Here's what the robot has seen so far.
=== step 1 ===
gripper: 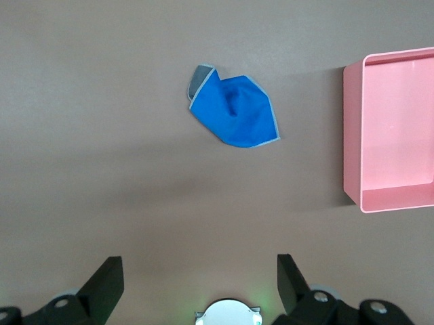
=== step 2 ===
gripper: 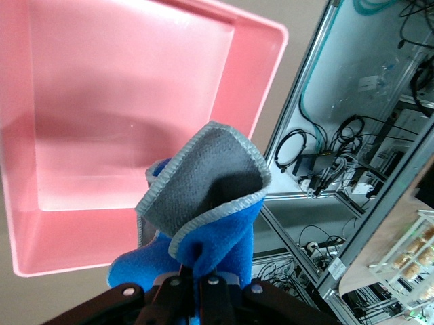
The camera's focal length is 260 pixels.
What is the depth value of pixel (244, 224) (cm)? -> 13.1 centimeters or so.
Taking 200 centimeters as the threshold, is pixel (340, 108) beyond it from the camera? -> No.
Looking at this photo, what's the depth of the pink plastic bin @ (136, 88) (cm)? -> It's roughly 32.6 centimeters from the lens.
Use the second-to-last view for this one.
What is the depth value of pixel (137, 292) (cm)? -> Around 73.6 centimeters.
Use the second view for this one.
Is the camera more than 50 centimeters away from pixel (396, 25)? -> Yes.
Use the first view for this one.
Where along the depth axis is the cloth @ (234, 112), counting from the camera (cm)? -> Its depth is about 55.9 centimeters.
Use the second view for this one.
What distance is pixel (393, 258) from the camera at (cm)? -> 101.9 centimeters or so.
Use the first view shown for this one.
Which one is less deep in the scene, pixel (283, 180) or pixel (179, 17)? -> That's pixel (179, 17).
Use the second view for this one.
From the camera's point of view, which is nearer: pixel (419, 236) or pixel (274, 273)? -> Should be pixel (419, 236).
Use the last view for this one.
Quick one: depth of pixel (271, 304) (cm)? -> Roughly 9.9 centimeters from the viewpoint.
